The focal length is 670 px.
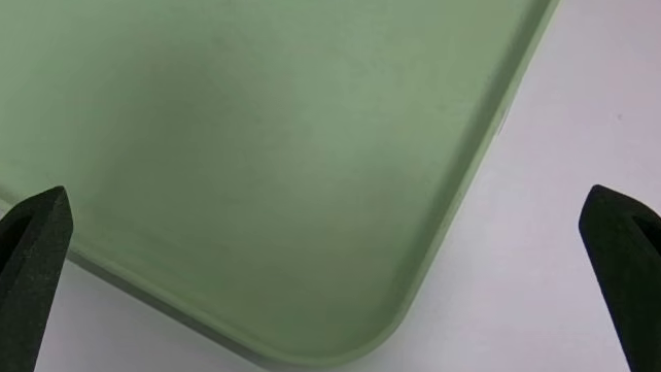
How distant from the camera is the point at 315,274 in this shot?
227mm

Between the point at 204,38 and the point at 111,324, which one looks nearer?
the point at 111,324

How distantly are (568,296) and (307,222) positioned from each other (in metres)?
0.094

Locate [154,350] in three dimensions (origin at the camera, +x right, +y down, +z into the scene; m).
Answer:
(-0.058, 0.055, 0.213)

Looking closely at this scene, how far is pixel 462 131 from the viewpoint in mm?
249

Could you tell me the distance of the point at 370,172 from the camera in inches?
9.44

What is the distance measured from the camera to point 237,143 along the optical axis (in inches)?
9.33

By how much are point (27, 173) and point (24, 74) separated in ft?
0.124

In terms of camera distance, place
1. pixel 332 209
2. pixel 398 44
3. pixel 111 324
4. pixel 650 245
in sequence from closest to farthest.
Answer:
1. pixel 650 245
2. pixel 111 324
3. pixel 332 209
4. pixel 398 44

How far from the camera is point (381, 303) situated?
0.227 m

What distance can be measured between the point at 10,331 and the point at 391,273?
0.522ft

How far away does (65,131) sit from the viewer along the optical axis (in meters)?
0.230

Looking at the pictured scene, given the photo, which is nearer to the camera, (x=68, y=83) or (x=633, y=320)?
(x=633, y=320)

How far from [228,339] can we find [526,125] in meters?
0.134

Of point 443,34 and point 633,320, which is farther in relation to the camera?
point 443,34

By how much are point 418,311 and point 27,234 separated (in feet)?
0.511

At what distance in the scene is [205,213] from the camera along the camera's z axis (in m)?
0.228

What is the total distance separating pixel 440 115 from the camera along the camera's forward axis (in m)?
0.250

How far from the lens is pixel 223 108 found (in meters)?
0.240

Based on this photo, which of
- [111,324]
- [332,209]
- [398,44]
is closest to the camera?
[111,324]

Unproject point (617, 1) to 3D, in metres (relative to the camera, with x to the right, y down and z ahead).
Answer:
(0.110, -0.071, 0.276)

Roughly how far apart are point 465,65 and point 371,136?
46mm

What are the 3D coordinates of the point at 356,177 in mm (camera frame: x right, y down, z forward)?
(9, -3, 239)
